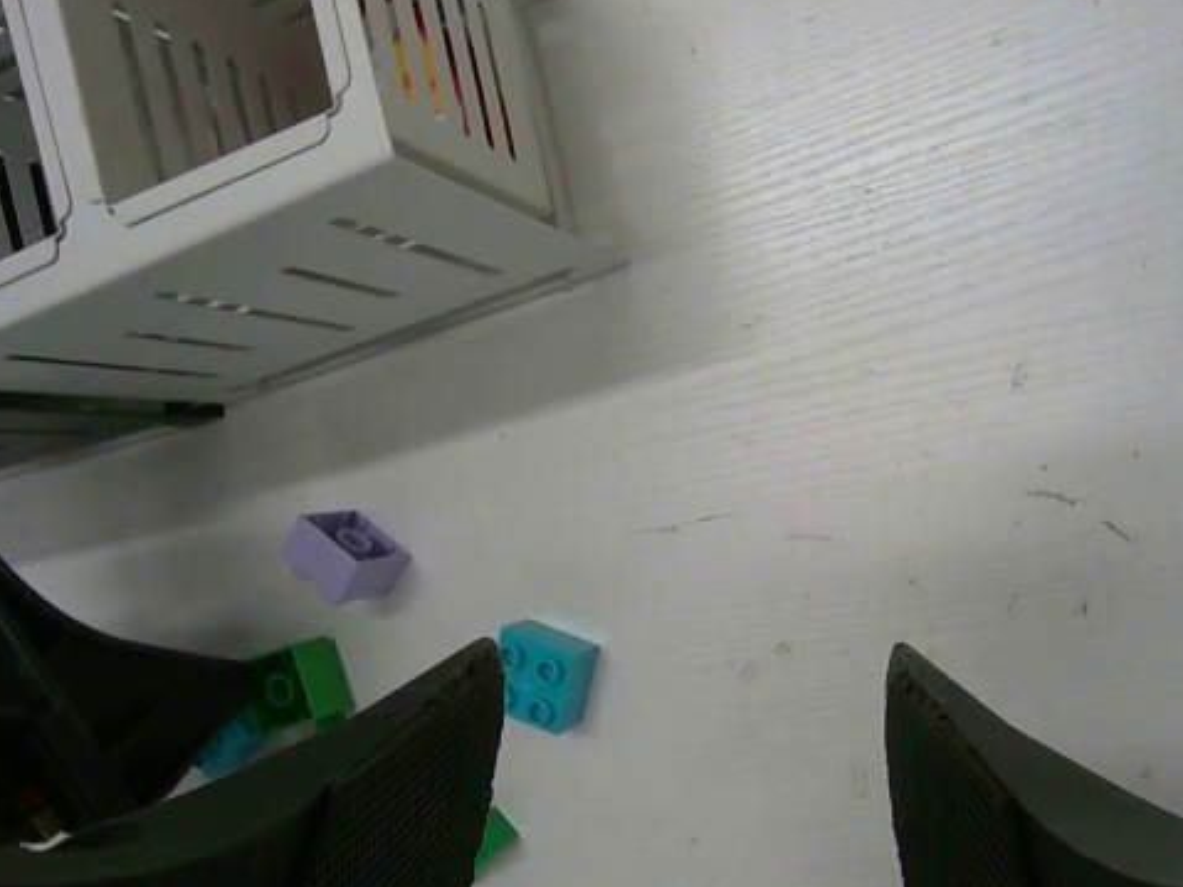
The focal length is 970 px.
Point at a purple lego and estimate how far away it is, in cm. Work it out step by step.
Pixel: (339, 552)
Edges: (300, 521), (386, 591)
Span in the image = sqrt((386 - 300)**2 + (591 - 521)**2) = 111 px
Physical span ~ 4.2 cm
Depth = focal length * physical span / span in the image = 970 * 4.2 / 111 = 36.7 cm
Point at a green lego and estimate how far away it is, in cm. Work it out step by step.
Pixel: (300, 688)
Edges: (253, 702), (345, 675)
Span in the image = sqrt((345 - 253)**2 + (702 - 675)**2) = 96 px
Physical span ~ 3.9 cm
Depth = focal length * physical span / span in the image = 970 * 3.9 / 96 = 39.4 cm
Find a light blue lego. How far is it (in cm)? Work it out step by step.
Pixel: (547, 658)
Edges: (530, 722), (552, 629)
Span in the image = sqrt((552 - 530)**2 + (722 - 629)**2) = 96 px
Physical span ~ 3.5 cm
Depth = focal length * physical span / span in the image = 970 * 3.5 / 96 = 35.4 cm
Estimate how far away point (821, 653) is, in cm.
33.5
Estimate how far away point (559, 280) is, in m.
0.341
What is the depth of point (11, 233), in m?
0.316
